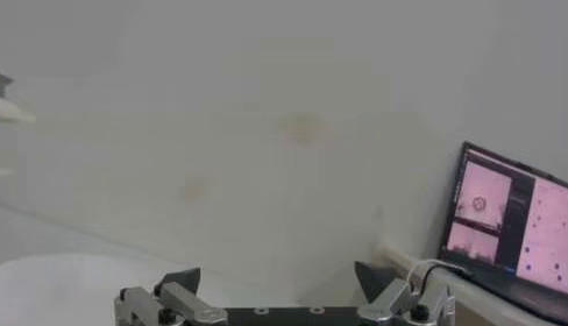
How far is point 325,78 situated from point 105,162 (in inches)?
17.50

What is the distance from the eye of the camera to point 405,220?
2.624ft

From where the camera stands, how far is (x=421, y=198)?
80.6 cm

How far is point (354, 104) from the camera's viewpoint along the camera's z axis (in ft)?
2.537

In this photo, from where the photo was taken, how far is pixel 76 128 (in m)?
0.678

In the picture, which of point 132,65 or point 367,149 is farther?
point 367,149

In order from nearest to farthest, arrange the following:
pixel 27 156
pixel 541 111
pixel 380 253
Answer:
pixel 27 156 < pixel 380 253 < pixel 541 111

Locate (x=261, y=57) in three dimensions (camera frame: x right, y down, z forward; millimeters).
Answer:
(-44, -198, 737)

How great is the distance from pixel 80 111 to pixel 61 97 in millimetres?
43

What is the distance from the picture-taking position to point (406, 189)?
79.9 centimetres

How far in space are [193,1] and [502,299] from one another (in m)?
0.715

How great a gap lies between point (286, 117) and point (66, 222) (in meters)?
0.454

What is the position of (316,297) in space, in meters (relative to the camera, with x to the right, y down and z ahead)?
(0.064, 0.272, 0.767)

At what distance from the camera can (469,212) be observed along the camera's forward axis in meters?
0.800

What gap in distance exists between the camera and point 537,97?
0.858 m

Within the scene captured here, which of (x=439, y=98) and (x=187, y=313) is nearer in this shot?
(x=187, y=313)

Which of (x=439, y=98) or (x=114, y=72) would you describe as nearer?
(x=114, y=72)

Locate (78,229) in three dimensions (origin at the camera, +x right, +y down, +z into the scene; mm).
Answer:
(-377, 123, 675)

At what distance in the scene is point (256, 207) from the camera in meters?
0.741

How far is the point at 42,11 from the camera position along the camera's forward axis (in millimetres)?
682

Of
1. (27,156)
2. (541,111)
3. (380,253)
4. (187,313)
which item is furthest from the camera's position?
(541,111)

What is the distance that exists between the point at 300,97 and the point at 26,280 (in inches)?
21.18

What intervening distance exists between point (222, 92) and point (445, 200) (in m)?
0.507
